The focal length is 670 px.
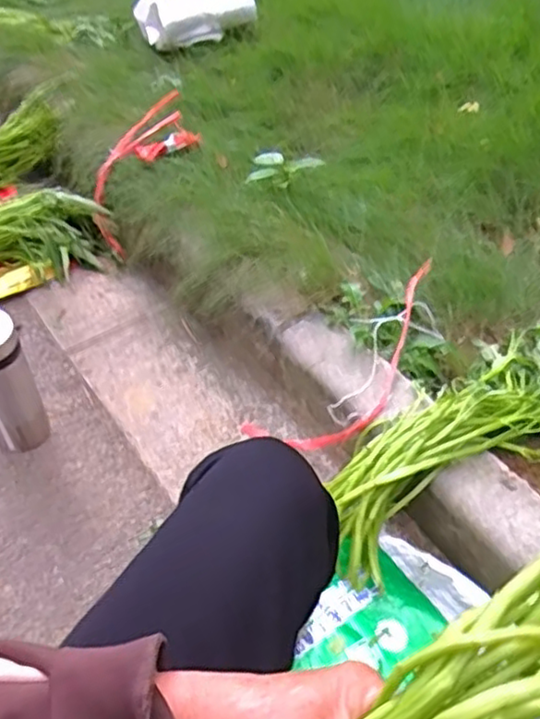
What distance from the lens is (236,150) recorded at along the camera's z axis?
1505 millimetres

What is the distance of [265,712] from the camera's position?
31.8 cm

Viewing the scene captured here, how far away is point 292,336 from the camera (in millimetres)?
1041

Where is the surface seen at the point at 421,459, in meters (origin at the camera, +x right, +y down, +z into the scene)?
(0.190, 0.126, 0.850)

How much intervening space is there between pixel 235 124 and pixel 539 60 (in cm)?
83.3

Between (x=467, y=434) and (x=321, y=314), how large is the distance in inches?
12.39

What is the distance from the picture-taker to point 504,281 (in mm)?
1196

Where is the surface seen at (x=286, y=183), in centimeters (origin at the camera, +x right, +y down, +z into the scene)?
(3.1, -33.1, 125.2)

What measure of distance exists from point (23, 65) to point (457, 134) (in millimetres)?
1034

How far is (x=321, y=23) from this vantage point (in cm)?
173.4

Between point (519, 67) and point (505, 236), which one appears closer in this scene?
point (505, 236)

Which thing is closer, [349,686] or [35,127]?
[349,686]

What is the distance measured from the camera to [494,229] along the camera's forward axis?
51.33 inches

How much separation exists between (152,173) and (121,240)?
15.1 centimetres

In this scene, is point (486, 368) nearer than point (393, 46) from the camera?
Yes

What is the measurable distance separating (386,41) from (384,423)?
1161mm

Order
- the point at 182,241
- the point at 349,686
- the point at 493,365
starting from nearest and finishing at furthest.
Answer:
the point at 349,686
the point at 493,365
the point at 182,241

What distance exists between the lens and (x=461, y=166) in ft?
4.529

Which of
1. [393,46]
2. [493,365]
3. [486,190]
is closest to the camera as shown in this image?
[493,365]

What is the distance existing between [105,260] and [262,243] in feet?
1.377

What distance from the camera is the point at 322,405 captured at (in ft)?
3.391

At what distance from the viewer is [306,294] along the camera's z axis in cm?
108.7

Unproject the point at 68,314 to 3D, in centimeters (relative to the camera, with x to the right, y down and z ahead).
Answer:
(-37.8, -8.5, 123.9)
